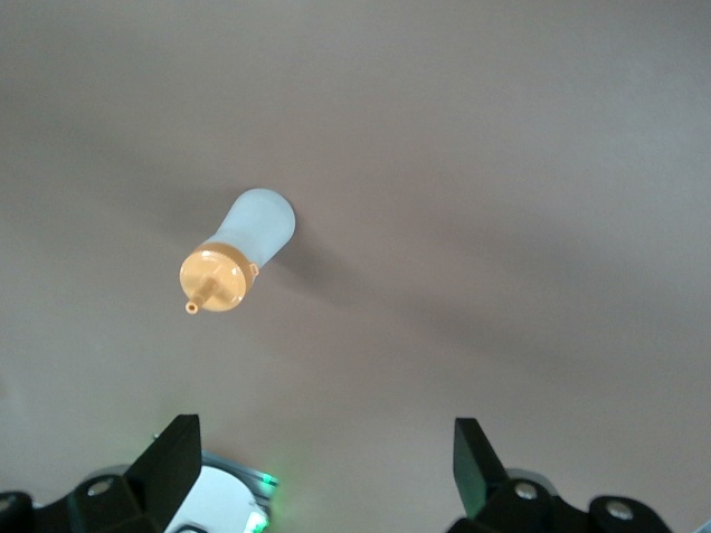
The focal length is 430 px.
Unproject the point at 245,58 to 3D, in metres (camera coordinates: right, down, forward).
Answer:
(-0.105, -0.199, 0.413)

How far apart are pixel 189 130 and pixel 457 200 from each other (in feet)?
0.941

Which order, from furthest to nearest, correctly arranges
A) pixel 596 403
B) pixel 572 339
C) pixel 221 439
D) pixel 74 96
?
pixel 221 439 > pixel 596 403 > pixel 572 339 > pixel 74 96

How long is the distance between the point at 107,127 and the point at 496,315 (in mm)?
473

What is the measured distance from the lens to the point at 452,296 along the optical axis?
49.5 centimetres

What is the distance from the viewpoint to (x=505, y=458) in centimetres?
58.8

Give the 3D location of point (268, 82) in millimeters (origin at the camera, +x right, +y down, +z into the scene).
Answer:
(-84, -179, 420)

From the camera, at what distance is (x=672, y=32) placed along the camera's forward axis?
0.372 m

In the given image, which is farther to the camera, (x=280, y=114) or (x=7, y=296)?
(x=7, y=296)

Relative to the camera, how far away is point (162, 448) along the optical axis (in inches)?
4.92

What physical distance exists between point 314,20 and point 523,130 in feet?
0.726

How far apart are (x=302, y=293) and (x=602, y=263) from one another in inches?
13.16

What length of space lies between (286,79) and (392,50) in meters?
0.104

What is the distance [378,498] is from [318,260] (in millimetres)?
394

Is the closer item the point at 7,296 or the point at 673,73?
the point at 673,73

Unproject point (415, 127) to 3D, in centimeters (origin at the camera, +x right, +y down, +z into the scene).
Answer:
(5.9, -13.6, 42.4)

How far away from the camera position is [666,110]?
396mm

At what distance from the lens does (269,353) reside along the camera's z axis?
55.3cm

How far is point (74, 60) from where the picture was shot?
429 mm

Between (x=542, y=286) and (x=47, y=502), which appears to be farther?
(x=47, y=502)

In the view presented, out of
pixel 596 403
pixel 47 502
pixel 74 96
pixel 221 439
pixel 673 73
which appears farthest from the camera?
pixel 47 502

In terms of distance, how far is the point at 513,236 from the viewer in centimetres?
45.9

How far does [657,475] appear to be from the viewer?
574mm
